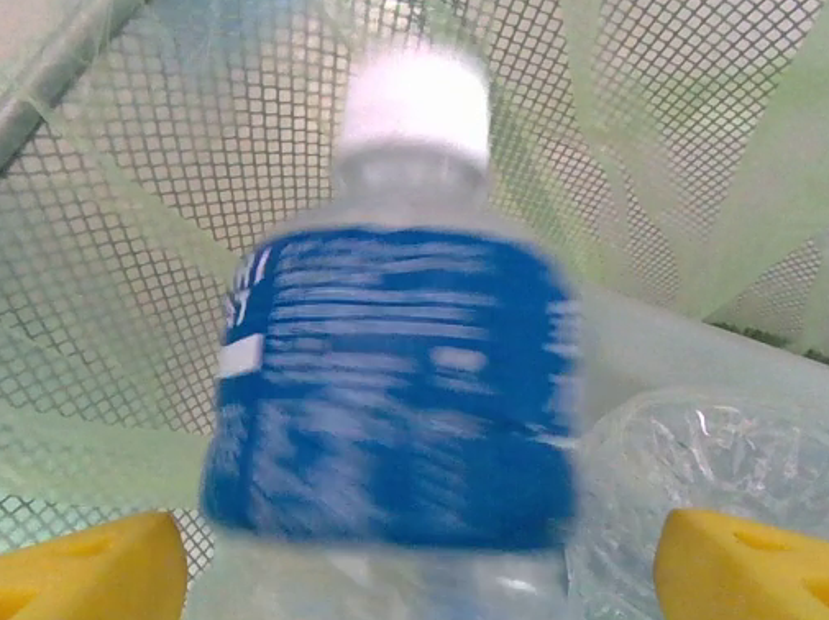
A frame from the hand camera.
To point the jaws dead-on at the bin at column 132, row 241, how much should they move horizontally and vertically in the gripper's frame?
Left 2.5 in / up 0.9 in.

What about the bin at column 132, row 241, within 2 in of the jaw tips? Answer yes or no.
No.

